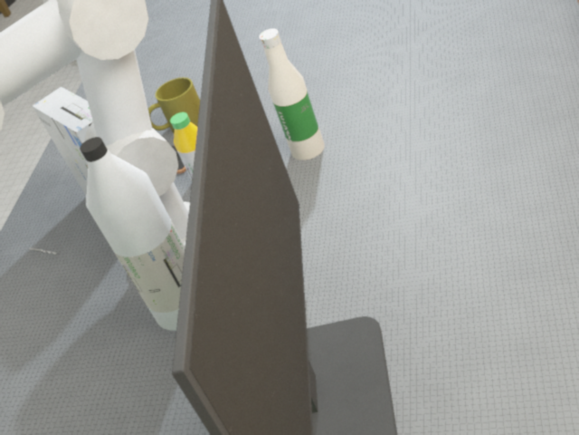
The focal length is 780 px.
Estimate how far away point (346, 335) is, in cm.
102.7
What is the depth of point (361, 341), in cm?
101.4
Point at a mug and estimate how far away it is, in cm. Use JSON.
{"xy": [177, 103], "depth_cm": 147.5}
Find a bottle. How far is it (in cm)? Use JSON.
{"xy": [136, 229], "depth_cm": 101.3}
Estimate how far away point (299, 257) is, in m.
1.03
